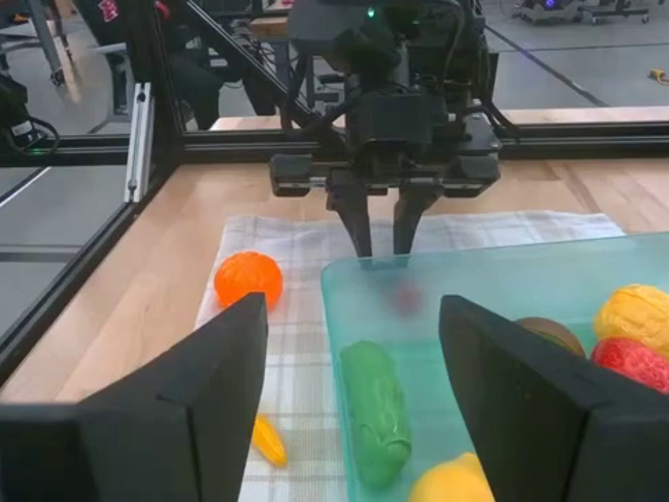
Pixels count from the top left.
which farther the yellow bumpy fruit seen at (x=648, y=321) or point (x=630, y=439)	The yellow bumpy fruit seen at (x=648, y=321).
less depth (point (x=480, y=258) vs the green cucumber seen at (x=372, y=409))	The green cucumber seen at (x=372, y=409).
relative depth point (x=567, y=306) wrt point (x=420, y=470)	7.5 centimeters.
